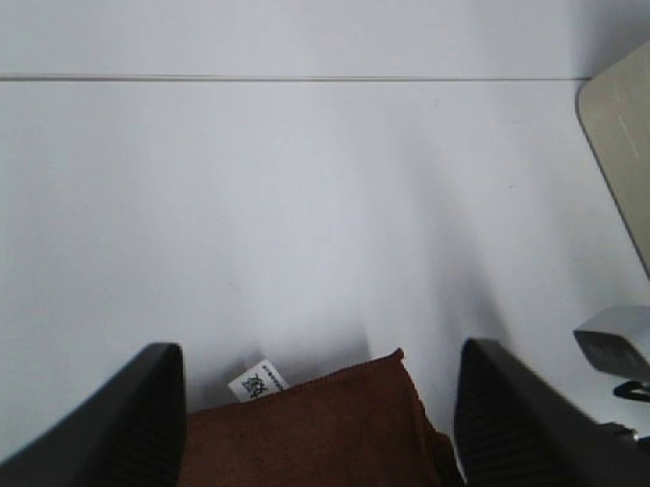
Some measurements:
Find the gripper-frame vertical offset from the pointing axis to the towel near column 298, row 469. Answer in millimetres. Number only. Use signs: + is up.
-152

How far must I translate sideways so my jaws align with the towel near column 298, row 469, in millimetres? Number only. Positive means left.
8

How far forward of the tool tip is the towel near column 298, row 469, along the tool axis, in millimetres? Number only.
147

